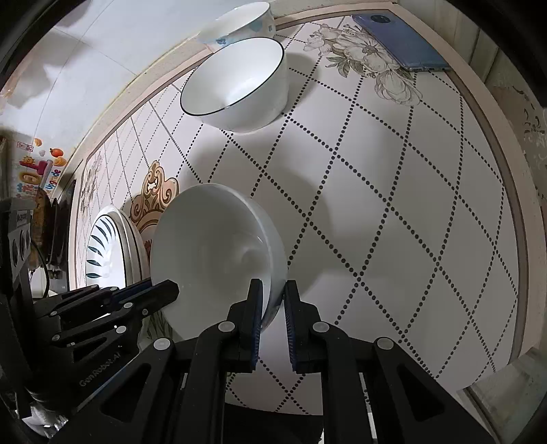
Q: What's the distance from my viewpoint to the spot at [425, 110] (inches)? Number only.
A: 5.4
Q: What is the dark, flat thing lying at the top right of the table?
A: Possibly a phone or a slim case
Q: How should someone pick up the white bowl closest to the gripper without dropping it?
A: Grip it gently but firmly by the rim and keep it level while lifting.
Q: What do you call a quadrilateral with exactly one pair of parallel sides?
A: A trapezoid (or trapezium)
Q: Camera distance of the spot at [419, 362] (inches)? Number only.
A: 4.7
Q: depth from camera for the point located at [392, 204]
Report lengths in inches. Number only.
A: 5.8
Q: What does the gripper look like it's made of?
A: Black plastic
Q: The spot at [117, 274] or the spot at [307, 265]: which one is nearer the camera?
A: spot at [307, 265]
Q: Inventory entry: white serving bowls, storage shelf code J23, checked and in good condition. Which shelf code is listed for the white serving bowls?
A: The white serving bowls are listed under shelf code J23.
